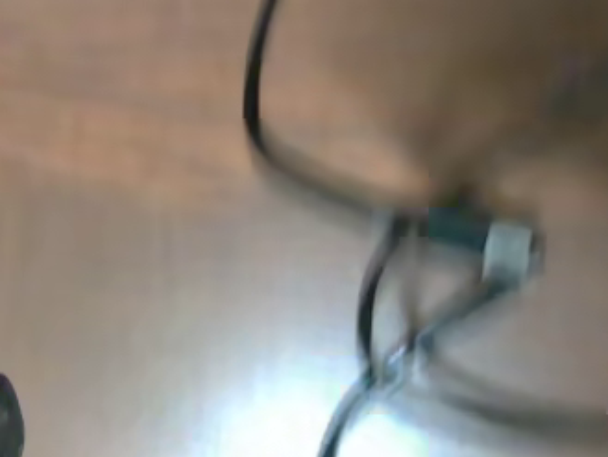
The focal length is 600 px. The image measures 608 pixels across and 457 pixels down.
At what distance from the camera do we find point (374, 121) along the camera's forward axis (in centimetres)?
20.0

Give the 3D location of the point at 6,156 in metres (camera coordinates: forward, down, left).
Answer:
(0.246, -0.030, 0.123)

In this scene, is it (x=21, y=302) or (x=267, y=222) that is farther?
(x=21, y=302)

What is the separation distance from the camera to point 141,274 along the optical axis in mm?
228

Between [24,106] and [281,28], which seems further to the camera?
[24,106]

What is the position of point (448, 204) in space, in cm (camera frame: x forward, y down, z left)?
(19.3, -0.8, -4.6)

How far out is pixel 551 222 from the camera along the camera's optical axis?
0.602 ft

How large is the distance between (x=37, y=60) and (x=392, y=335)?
0.18 metres

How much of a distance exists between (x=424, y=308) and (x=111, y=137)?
0.13m

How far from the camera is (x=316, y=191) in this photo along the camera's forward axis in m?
0.21

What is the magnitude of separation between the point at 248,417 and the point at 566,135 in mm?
142

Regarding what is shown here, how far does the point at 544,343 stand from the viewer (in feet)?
0.61

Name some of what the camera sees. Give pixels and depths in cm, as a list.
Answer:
- small silver-tipped plug [496, 248]: 18.8 cm

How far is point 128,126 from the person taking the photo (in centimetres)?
22.9

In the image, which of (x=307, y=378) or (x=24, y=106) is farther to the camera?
(x=24, y=106)

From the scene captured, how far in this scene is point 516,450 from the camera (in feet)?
0.62

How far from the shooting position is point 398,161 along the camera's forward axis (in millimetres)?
198

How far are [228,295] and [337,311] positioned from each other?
0.04 meters
